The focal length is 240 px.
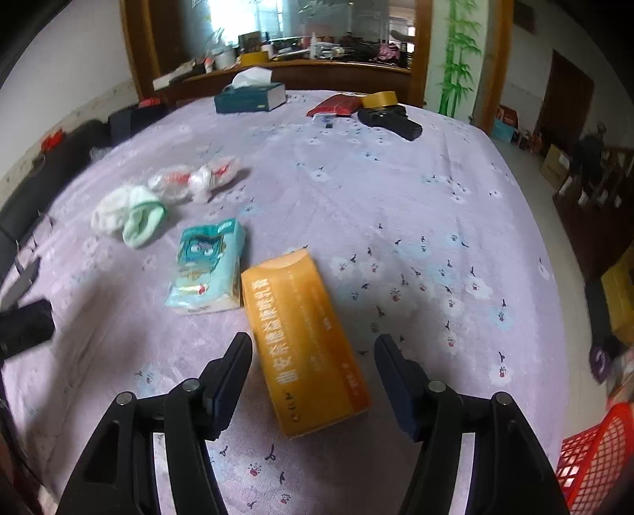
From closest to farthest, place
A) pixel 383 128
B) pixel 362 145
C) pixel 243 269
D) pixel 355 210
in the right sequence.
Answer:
pixel 243 269 → pixel 355 210 → pixel 362 145 → pixel 383 128

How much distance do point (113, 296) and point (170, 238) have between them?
0.268 ft

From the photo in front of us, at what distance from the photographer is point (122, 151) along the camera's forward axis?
40.5 cm

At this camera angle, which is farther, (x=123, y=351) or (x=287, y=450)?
(x=123, y=351)

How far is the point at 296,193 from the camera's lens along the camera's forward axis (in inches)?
9.29

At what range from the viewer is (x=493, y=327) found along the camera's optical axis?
140 mm

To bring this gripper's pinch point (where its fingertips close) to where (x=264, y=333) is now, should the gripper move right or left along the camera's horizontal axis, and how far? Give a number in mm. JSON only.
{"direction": "left", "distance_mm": 26}

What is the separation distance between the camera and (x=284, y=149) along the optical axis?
300 millimetres

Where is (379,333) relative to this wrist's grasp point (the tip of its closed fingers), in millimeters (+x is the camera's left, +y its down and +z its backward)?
(-41, 1, -18)

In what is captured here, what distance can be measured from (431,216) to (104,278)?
338mm

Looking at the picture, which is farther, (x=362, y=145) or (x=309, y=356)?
(x=362, y=145)

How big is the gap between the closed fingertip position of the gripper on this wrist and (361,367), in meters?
0.034

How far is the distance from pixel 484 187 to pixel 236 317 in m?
0.324

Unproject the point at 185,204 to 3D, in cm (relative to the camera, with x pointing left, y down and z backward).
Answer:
(14.3, -7.8, -24.0)

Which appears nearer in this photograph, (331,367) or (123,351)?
(331,367)

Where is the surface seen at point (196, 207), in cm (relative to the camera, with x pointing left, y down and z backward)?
(12.5, -7.2, -23.5)

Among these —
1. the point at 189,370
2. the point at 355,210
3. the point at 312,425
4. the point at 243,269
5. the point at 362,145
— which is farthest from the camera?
the point at 362,145

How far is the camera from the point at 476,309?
0.494ft

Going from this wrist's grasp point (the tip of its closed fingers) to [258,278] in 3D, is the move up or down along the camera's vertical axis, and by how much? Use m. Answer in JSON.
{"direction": "up", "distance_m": 0.034}

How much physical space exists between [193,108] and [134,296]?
66.8 centimetres

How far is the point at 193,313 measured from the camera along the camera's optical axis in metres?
0.157

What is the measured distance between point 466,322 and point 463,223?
112 millimetres

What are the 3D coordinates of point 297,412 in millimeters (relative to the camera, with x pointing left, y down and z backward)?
(7, 64, -100)

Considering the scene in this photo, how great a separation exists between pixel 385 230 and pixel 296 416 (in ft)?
0.527

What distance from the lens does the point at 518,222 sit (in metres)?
0.207

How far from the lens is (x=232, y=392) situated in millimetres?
85

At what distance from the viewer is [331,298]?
164 millimetres
